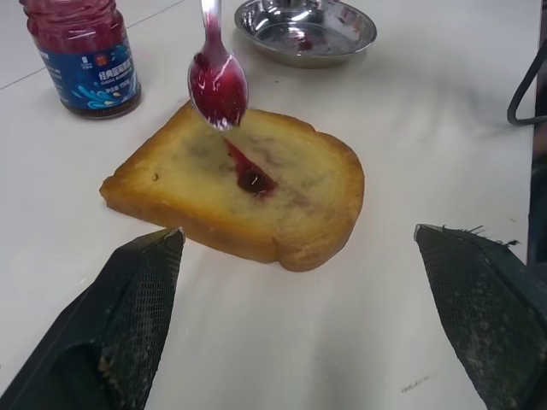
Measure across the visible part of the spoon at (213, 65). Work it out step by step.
Physical size ≈ 2.3 cm
Endpoints: (190, 65), (239, 65)
Apparent size = 239 - 190 = 49 px
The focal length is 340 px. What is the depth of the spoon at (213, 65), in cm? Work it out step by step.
Depth = focal length · physical size / apparent size = 340 · 2.3 / 49 = 16.0 cm
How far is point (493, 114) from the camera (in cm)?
28.4
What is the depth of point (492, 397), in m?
0.07
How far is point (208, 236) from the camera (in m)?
0.18
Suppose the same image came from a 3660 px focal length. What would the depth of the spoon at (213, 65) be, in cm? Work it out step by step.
Depth = focal length · physical size / apparent size = 3660 · 2.3 / 49 = 171.8 cm
